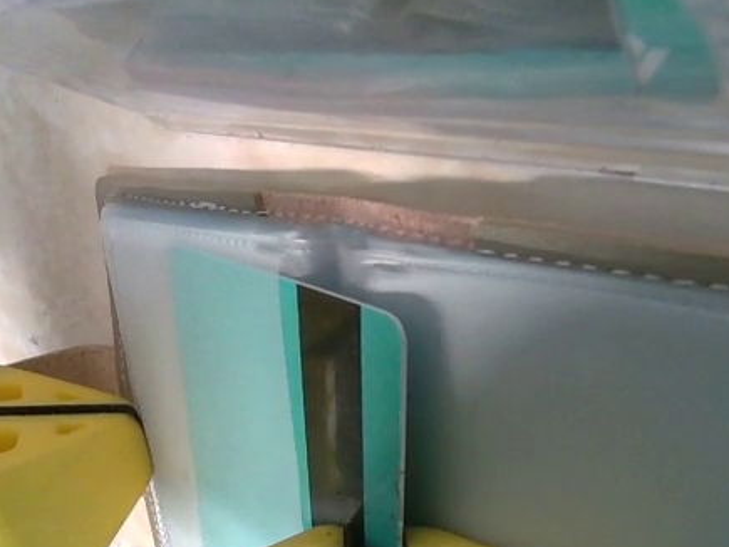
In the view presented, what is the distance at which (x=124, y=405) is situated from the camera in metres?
0.14

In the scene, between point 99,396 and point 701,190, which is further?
point 99,396

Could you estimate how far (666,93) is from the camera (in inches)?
2.29

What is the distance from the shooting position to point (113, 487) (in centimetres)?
12.9

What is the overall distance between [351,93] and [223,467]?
72 millimetres

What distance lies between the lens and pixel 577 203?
7.1cm

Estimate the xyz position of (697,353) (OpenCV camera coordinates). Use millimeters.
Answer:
(31, 7, 60)

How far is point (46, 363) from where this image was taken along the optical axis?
0.542 feet

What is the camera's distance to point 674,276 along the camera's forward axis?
65mm

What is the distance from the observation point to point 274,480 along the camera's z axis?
10.8 centimetres

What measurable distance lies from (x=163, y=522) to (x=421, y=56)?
4.73 inches

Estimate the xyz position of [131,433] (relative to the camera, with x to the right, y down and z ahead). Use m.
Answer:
(-0.048, 0.033, 0.134)

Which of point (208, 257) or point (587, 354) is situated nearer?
point (587, 354)

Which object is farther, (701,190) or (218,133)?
(218,133)

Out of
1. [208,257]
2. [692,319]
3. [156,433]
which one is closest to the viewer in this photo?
[692,319]

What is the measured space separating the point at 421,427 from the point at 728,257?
0.135 ft

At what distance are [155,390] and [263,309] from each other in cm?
4.6

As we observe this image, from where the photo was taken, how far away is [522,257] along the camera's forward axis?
75 millimetres

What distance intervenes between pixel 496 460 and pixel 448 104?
42mm

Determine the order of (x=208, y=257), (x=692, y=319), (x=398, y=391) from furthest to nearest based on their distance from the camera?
(x=208, y=257), (x=398, y=391), (x=692, y=319)

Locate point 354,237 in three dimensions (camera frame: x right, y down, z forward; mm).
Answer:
(-1, -5, 88)

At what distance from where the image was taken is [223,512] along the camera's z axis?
12.4 cm

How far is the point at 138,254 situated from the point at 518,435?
8.2 centimetres
